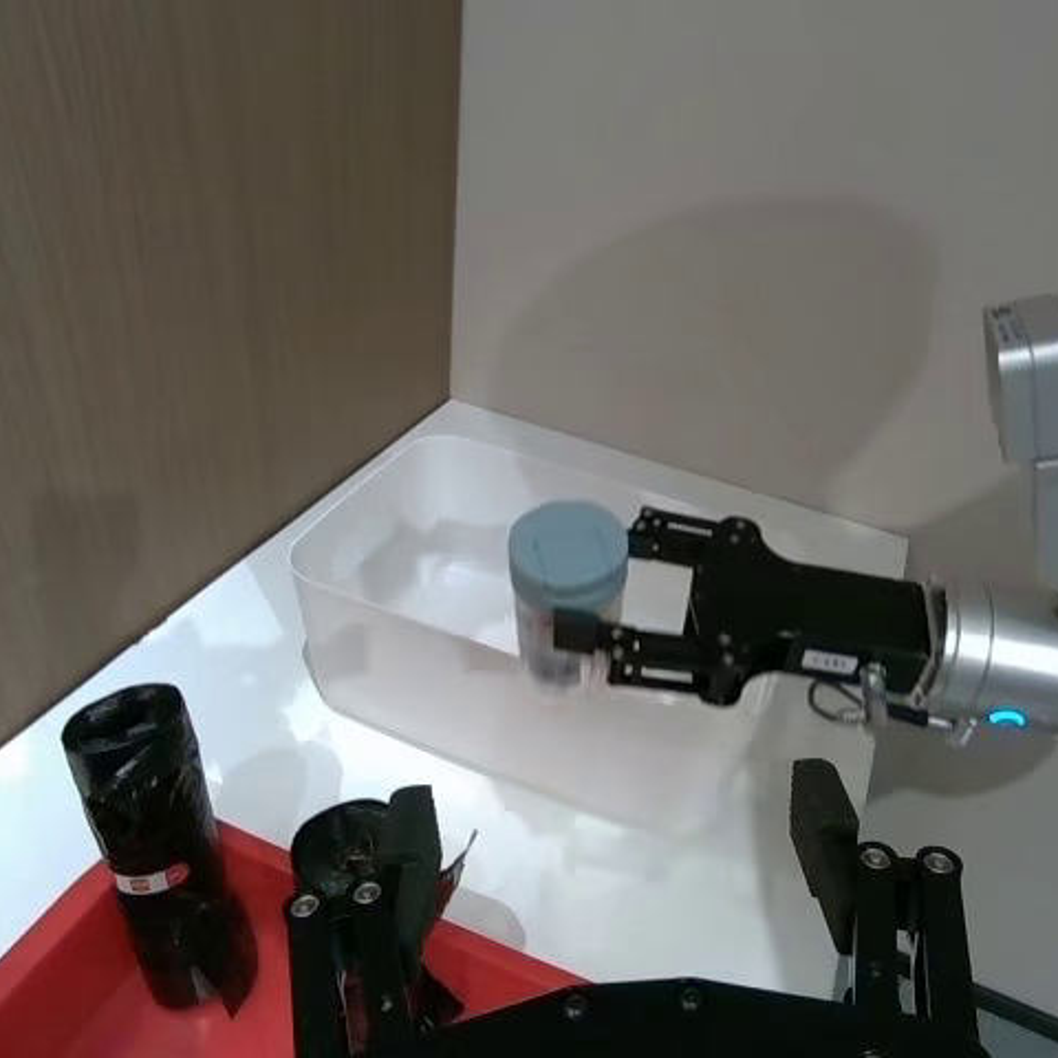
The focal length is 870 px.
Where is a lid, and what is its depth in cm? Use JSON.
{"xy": [567, 549], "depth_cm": 35.9}
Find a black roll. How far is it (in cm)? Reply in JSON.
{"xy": [131, 748], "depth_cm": 33.6}
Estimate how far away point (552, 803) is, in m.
0.530
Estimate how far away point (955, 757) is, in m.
0.917
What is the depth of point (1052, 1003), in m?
1.045
